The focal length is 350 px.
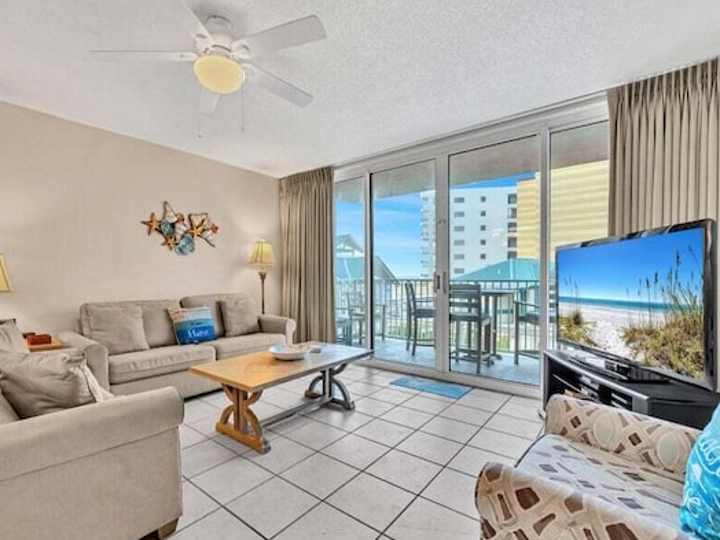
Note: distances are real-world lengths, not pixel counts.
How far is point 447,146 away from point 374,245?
137 centimetres

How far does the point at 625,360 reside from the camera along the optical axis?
201cm

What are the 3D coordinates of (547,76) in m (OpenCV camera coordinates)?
(1.27, -1.34, 2.51)

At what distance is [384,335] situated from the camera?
4549 mm

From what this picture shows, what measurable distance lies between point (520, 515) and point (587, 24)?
7.77 ft

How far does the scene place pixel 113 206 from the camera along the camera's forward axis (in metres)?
3.20

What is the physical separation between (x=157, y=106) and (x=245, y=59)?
1.19 metres

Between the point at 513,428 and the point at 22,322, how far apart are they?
12.8 ft

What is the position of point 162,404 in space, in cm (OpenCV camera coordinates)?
(-81, 55, 135)

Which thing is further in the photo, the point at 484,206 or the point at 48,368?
the point at 484,206

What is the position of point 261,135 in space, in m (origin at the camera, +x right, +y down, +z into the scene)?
(-0.97, -1.31, 3.30)

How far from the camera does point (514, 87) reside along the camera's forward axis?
2.65 meters

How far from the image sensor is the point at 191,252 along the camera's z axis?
3836mm

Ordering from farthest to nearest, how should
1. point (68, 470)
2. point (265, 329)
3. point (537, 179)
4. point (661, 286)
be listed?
point (265, 329), point (537, 179), point (661, 286), point (68, 470)

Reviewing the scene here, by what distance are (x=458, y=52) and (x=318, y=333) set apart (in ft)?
10.9

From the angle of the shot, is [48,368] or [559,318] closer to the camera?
[48,368]

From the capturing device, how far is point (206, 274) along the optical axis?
4010 mm

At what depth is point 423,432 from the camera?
2464 millimetres

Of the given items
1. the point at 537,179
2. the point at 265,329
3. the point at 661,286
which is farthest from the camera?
the point at 265,329

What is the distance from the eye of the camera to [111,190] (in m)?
3.19

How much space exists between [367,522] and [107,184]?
3530mm

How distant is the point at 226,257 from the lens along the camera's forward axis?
4203mm
